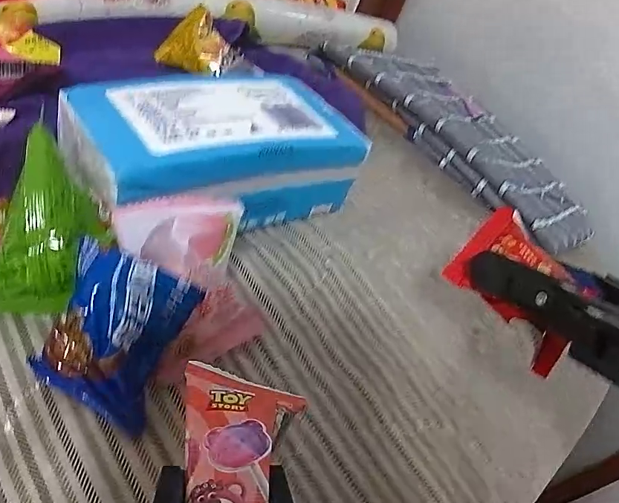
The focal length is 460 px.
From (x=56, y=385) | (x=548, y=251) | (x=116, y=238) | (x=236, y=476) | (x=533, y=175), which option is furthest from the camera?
(x=533, y=175)

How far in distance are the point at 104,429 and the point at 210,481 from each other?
0.258 feet

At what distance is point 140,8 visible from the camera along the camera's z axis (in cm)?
39.8

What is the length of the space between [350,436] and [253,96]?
189 mm

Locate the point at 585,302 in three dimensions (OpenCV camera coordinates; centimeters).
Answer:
(11.3, 1.2, 16.1)

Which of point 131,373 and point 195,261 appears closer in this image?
point 131,373

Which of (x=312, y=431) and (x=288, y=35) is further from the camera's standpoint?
(x=288, y=35)

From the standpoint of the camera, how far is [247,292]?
0.224 metres

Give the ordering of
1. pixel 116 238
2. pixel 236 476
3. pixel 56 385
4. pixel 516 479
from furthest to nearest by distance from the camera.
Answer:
1. pixel 516 479
2. pixel 116 238
3. pixel 56 385
4. pixel 236 476

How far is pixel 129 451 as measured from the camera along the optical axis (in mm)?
146

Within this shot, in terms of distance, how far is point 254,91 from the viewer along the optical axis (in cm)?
26.1

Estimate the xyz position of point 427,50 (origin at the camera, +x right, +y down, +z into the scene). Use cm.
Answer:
(22.5, -37.2, 76.2)

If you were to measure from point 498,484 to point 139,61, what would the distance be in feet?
1.415

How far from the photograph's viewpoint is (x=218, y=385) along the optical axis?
120 millimetres

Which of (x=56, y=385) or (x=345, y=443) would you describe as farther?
(x=345, y=443)

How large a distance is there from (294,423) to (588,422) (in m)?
0.240

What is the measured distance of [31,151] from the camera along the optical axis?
157mm

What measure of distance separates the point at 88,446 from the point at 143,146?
12.7 centimetres

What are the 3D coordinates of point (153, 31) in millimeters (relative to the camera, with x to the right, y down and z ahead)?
(-140, -231, 407)

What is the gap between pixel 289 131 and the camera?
24.0 centimetres

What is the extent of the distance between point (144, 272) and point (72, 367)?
45 millimetres

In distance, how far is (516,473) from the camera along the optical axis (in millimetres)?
213

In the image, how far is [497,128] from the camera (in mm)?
567
